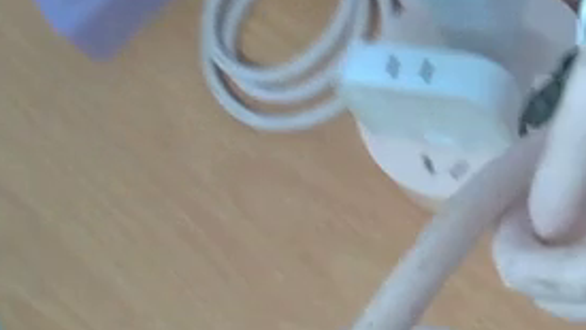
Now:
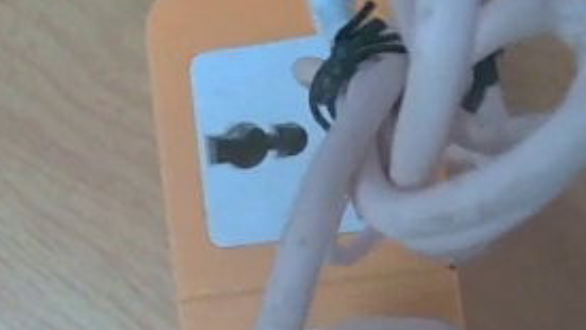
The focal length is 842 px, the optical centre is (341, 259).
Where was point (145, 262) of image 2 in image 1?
out of view
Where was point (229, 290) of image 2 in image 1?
out of view
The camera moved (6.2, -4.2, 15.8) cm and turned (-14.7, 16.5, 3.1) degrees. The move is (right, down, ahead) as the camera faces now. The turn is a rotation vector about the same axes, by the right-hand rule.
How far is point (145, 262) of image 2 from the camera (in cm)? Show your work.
In image 1: out of view, so can't triangulate
Depth by eye ≈ 17.7 cm
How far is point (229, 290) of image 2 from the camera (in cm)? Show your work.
In image 1: out of view, so can't triangulate
Depth by eye ≈ 14.3 cm
